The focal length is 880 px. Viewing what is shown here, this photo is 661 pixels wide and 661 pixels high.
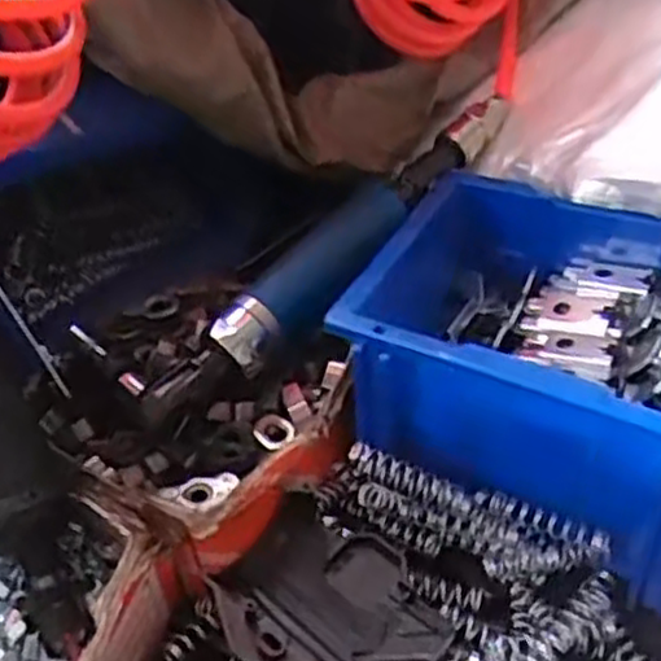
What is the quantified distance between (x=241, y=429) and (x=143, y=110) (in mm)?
225

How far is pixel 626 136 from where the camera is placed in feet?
1.33

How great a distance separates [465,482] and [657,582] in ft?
0.30

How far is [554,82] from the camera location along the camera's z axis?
499 mm

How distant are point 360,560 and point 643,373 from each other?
15.1 centimetres

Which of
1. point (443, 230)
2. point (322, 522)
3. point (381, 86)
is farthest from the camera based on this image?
point (381, 86)

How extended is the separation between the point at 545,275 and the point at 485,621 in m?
0.19

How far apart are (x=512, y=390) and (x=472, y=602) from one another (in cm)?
10.2

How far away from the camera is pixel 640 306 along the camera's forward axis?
41.8cm

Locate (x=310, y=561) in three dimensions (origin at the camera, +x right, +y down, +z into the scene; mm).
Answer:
(-9, 102, 378)

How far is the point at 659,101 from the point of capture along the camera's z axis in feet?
1.34

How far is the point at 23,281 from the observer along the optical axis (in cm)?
54.7

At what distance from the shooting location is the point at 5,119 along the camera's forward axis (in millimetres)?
375

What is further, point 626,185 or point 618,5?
point 618,5

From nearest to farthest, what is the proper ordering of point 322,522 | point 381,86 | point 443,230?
point 322,522 → point 443,230 → point 381,86

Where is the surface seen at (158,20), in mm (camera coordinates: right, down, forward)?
(-90, -161, 471)

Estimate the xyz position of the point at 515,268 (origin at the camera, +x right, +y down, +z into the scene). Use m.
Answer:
(0.101, -0.033, 0.483)

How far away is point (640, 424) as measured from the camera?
326 mm

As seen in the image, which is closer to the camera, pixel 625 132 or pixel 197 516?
pixel 197 516

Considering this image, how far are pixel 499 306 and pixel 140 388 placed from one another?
195mm

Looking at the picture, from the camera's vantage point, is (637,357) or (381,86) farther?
(381,86)

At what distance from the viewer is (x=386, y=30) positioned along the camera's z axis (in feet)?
1.67

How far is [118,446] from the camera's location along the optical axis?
1.398 feet
